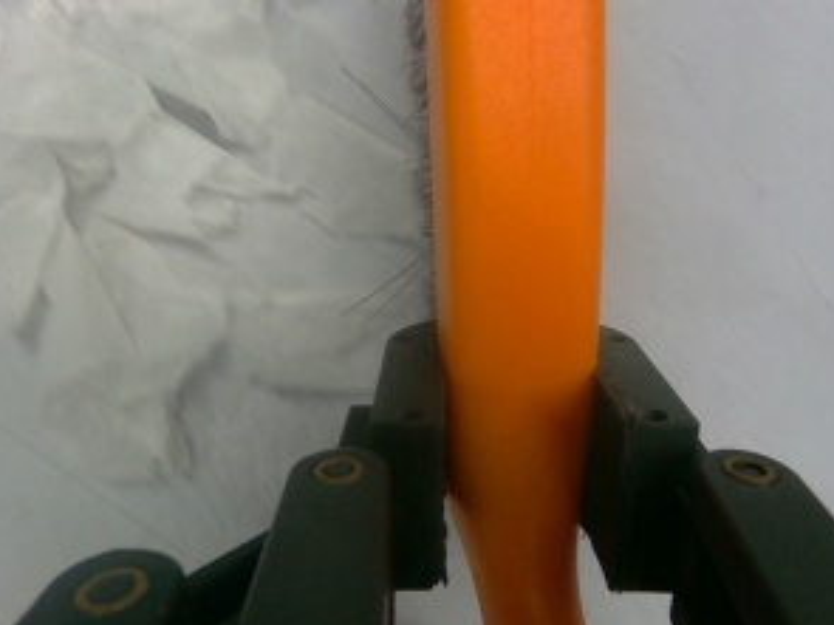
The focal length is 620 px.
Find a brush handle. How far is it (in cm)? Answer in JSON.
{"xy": [515, 72], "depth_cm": 7.7}
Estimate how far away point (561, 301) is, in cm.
8.4
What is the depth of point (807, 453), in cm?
15.9
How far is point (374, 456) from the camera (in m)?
0.074
